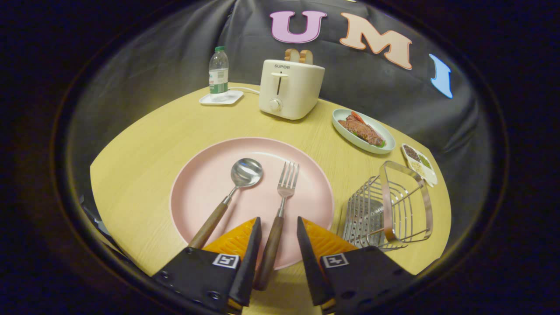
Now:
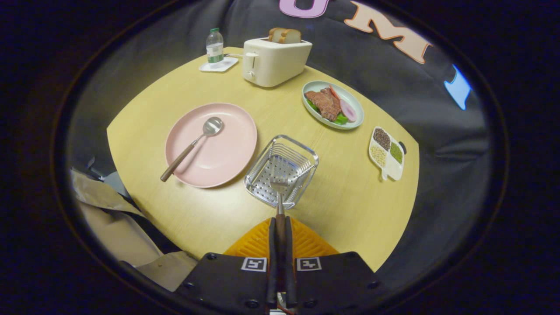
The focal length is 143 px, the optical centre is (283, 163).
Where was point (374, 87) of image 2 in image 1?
[379, 107]
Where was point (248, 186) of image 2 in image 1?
hidden
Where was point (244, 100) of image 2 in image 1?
[274, 136]
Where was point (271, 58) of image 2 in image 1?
[301, 80]
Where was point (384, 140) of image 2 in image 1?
[413, 154]
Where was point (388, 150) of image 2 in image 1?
[420, 161]
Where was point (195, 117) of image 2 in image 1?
[213, 159]
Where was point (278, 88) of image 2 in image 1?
[304, 120]
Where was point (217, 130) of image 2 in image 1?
[256, 177]
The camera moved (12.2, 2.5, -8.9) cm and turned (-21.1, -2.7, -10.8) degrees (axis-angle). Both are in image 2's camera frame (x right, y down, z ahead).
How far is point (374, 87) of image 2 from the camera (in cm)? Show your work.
In image 1: (379, 107)
Lens distortion: too large to triangulate
Depth ~ 44.9 cm
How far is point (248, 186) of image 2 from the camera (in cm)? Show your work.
In image 1: hidden, so can't triangulate
Depth ~ 25.8 cm
